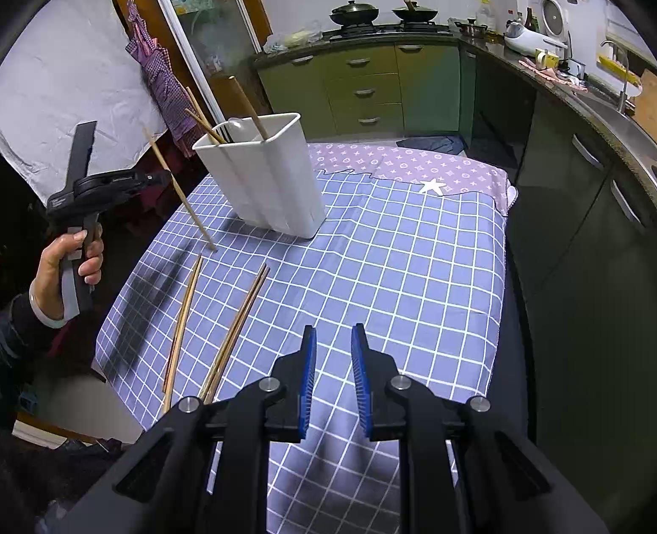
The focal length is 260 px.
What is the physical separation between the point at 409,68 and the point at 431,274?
5.072 feet

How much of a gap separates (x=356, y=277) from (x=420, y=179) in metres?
0.20

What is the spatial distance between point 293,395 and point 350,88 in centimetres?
175.4

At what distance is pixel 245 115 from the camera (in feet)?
4.27

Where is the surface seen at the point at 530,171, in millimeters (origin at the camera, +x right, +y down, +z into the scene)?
(714, -344, 671)

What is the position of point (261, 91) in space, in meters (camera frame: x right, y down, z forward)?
(-0.444, -1.171, 1.416)

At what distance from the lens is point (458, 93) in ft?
4.05

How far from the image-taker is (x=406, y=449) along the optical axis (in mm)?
52

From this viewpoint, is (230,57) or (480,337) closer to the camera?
(480,337)

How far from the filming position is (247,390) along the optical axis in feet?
0.24

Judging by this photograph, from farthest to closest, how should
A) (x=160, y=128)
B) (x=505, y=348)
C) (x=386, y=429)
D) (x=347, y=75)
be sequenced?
(x=347, y=75) → (x=160, y=128) → (x=505, y=348) → (x=386, y=429)

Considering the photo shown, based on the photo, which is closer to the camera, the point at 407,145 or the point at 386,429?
the point at 386,429

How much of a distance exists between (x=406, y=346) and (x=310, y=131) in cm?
182.4

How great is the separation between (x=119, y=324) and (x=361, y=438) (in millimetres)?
441

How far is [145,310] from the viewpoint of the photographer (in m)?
0.35

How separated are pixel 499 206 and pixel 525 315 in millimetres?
779

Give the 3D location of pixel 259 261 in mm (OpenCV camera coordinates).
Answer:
(-94, -7, 347)

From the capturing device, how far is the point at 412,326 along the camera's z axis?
253 mm

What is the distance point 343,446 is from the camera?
0.661ft

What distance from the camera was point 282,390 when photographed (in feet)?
0.25

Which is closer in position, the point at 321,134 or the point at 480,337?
the point at 480,337

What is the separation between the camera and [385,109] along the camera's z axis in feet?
4.84

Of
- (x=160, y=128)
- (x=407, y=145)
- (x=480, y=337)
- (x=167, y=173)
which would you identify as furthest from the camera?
(x=407, y=145)
